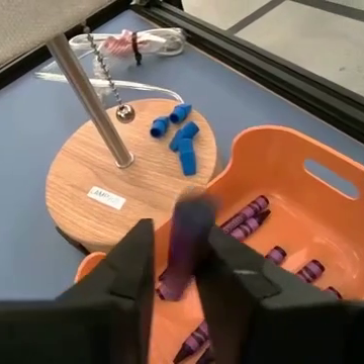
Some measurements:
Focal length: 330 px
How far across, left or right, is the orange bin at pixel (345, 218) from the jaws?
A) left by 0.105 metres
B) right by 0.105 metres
B
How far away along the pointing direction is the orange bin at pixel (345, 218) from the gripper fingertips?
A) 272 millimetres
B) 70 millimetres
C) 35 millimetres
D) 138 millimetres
B
